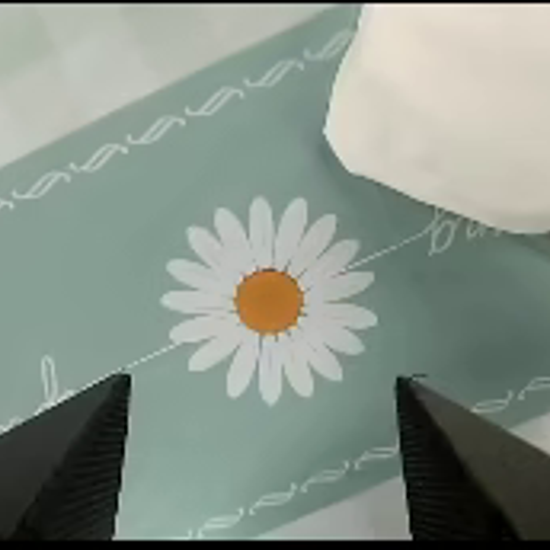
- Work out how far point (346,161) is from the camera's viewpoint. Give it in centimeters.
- Point (346,161) sits about 40.2 cm away.
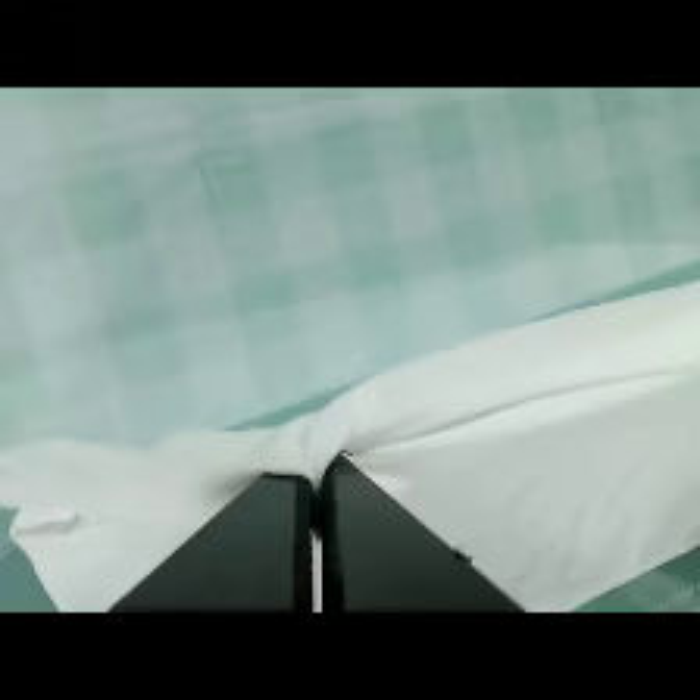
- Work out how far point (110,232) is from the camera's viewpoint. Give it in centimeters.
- Point (110,232) sits about 42.1 cm away.
